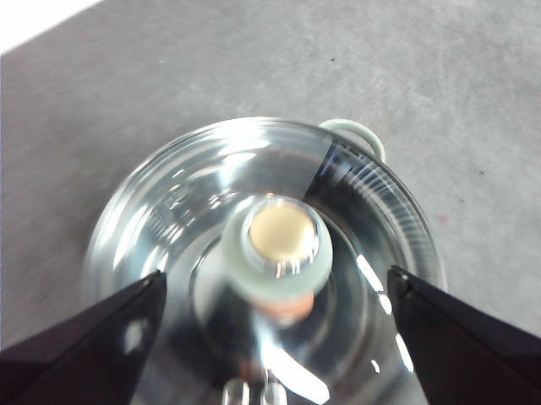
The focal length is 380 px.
In this picture, how far from the camera is the lid at <170, 219>?
(1) 6.6 in
(2) 12.1 in
(3) 3.6 in
(4) 22.0 in
2

Where does the lid at <170, 219> sit laterally compared with the fingertips?
(1) right 3.4 in
(2) left 3.4 in
2

